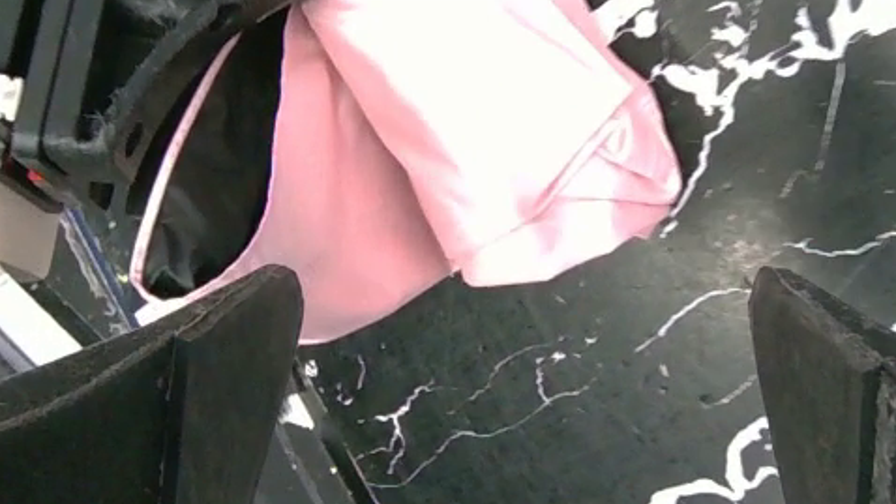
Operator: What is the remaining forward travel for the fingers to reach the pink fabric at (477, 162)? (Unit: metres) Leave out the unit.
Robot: 0.054
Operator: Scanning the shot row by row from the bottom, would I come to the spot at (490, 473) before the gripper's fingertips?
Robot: yes
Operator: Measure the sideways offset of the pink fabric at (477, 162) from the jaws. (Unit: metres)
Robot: 0.013 left
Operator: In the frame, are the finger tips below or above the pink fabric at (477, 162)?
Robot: below
